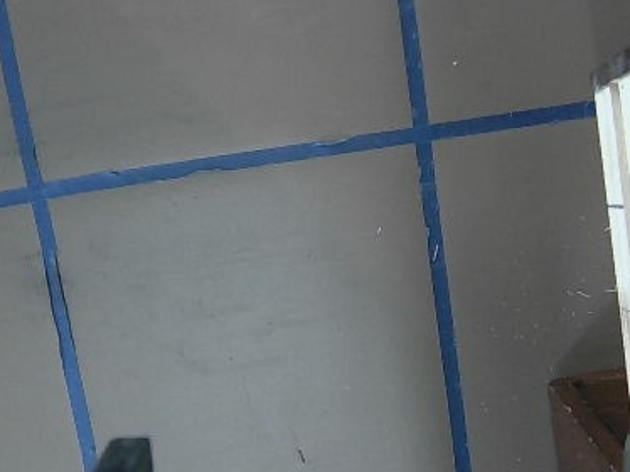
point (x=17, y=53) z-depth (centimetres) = 47.8
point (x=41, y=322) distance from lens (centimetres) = 50.0
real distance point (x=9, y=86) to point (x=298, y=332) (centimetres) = 23.1
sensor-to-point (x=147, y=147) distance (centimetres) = 48.1
